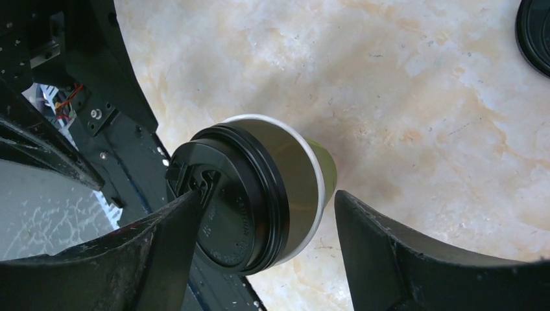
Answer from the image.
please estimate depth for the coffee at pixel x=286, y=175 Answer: ~5.6 inches.
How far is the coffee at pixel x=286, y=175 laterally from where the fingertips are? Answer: Right: 0.4 inches.
